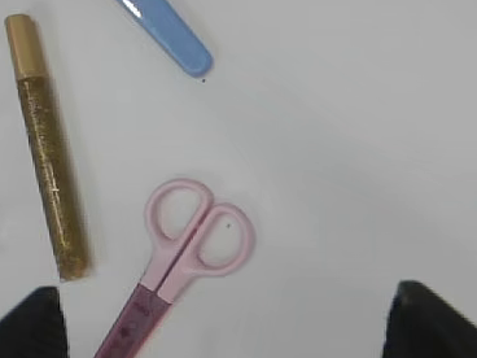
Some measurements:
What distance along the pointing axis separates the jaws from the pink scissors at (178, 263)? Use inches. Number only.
6.0
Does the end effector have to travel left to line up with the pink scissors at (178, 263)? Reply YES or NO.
YES
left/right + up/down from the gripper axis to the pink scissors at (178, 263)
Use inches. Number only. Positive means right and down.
-0.7, 3.5
